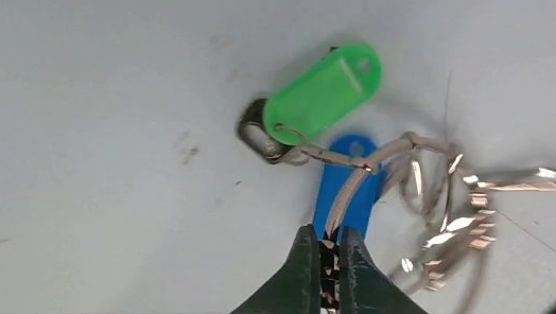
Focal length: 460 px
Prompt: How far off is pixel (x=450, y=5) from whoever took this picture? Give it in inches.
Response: roughly 6.4 inches

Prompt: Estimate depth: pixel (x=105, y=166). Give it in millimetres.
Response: roughly 195 millimetres

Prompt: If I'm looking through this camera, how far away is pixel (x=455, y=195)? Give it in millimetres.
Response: roughly 180 millimetres

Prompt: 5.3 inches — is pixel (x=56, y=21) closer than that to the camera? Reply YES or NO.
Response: NO

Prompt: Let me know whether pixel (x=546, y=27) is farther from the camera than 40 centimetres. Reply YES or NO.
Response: NO

